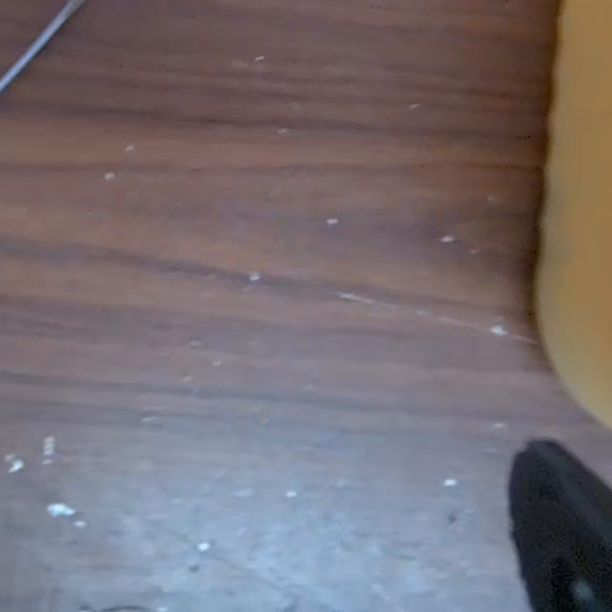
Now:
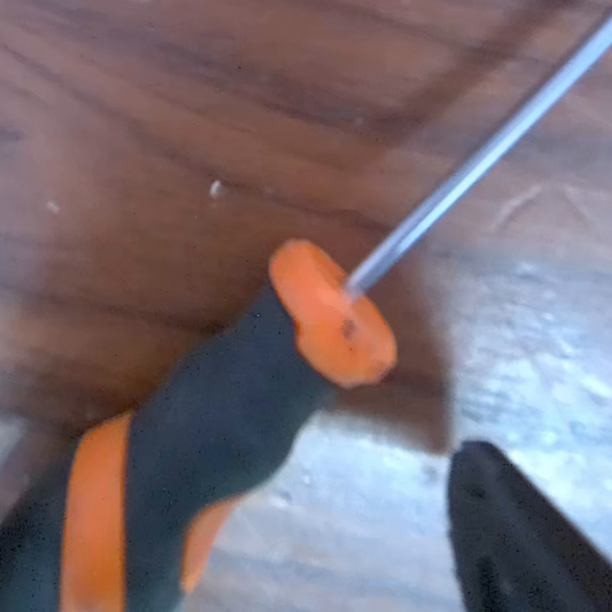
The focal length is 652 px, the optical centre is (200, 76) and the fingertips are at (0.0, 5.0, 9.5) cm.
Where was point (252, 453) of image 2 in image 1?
out of view
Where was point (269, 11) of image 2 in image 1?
out of view
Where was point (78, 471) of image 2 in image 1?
out of view
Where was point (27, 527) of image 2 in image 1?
out of view
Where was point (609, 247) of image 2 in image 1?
[44, 152]
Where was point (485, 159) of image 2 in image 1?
out of view
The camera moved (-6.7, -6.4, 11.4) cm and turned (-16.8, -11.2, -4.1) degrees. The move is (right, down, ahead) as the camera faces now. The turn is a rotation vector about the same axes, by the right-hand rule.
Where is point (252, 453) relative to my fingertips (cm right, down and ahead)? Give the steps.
Same point in image 1: out of view, so can't triangulate
Depth ≈ 8.7 cm
Right of the camera ≈ 0.7 cm
Down from the camera ≈ 4.7 cm
From the fingertips = (right, down, depth) − fingertips = (0.7, 4.7, 8.7) − (0.0, 5.0, 9.5) = (0.7, -0.3, -0.8) cm
Between the fingers? yes
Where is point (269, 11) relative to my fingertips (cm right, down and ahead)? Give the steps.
Same point in image 1: out of view, so can't triangulate
Depth ≈ 9.0 cm
Right of the camera = (x − centre x) × depth ÷ focal length = (269 − 200) × 9.0 ÷ 652 = 1.0 cm
Down from the camera = (y − centre y) × depth ÷ focal length = (11 − 76) × 9.0 ÷ 652 = -0.9 cm
From the fingertips = (right, down, depth) − fingertips = (1.0, -0.9, 9.0) − (0.0, 5.0, 9.5) = (1.0, -5.9, -0.5) cm
Between the fingers? no
